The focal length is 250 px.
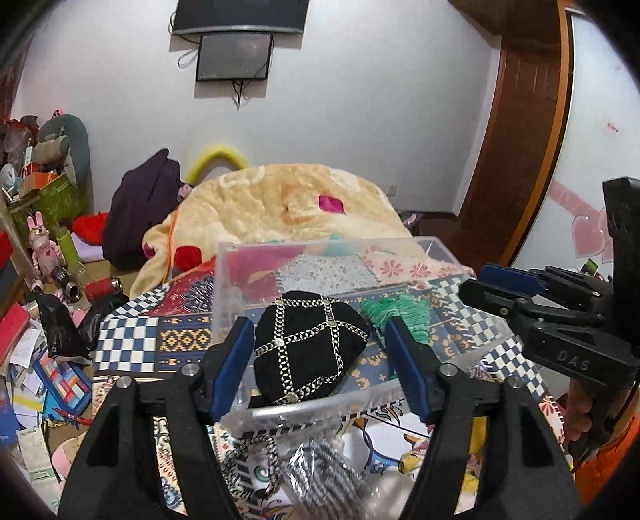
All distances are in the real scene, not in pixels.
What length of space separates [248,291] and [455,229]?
239.2 cm

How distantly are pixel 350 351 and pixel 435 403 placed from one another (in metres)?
0.14

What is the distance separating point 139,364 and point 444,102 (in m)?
2.23

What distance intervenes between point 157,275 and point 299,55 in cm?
138.8

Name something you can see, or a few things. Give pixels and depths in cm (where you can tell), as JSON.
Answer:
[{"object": "green knitted glove", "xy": [400, 313]}, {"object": "chain", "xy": [255, 468]}, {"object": "folded orange blanket", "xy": [288, 203], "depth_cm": 71.5}, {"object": "striped cloth", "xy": [320, 479]}, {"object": "clear plastic box", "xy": [297, 412]}]

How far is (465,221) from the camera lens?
214.5cm

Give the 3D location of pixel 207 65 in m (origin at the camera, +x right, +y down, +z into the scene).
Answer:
(-0.597, -1.017, 0.897)

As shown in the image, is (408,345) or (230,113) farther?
(230,113)

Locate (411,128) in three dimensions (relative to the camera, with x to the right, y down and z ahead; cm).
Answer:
(69.0, -98.6, 158.8)

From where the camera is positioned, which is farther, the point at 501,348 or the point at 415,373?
the point at 501,348

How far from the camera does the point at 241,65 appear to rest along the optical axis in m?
0.96

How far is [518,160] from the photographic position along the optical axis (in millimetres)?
1413

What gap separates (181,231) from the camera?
1.874 feet

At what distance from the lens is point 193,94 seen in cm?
102.3

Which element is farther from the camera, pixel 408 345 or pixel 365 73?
pixel 365 73

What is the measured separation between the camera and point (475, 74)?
1367 mm

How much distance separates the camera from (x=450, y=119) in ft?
5.30

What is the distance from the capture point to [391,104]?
4.683 ft
